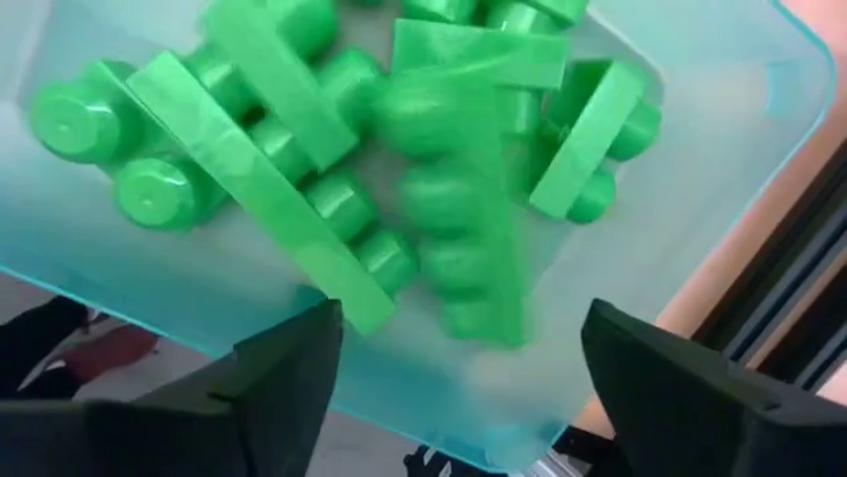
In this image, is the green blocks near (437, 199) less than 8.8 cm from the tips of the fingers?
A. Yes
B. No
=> A
